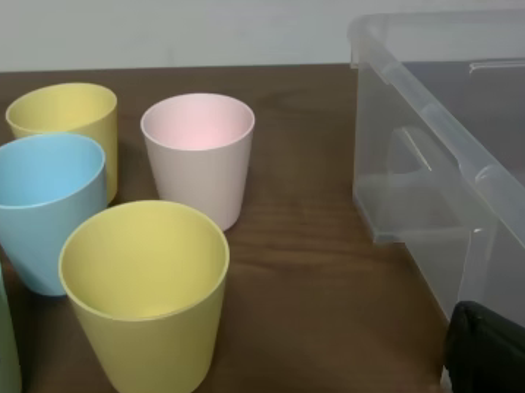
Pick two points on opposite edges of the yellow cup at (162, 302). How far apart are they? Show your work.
True size ≈ 9.9 cm
Edges: (118, 207), (200, 382)
Size in the image = √((200 − 118)² + (382 − 207)²) = 193 px
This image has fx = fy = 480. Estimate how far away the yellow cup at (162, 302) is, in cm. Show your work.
Distance from the camera = focal length × true size / size in the image = 480 × 9.9 / 193 = 24.6 cm
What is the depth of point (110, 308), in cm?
25.2
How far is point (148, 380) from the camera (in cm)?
22.1
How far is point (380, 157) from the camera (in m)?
0.304
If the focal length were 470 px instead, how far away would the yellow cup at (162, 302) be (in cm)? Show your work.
Distance from the camera = focal length × true size / size in the image = 470 × 9.9 / 193 = 24.1 cm
